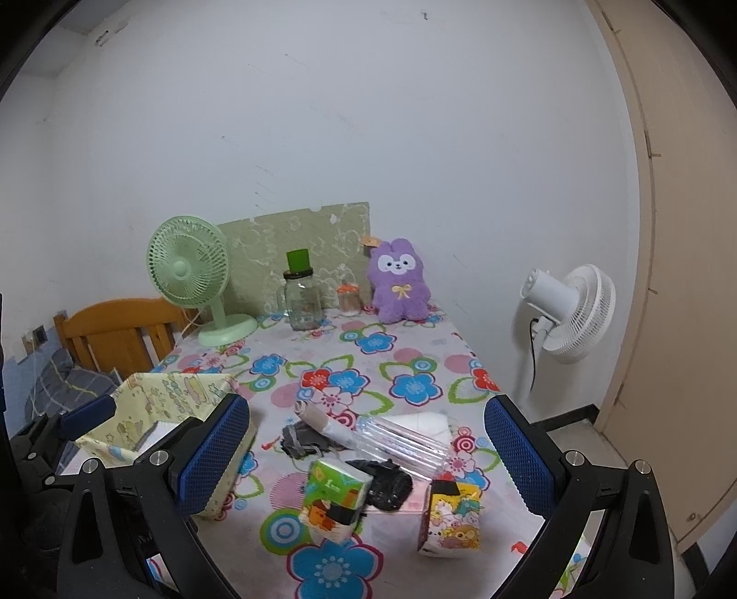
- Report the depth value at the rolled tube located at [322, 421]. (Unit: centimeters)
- 29 centimeters
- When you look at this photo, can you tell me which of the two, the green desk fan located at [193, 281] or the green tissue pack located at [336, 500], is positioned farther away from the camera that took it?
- The green desk fan
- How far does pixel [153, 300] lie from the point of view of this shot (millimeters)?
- 742 millimeters
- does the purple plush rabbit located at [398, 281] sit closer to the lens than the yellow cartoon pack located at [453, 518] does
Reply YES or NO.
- NO
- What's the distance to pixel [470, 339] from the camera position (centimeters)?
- 86 centimeters
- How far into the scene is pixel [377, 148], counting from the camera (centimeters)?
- 65 centimeters
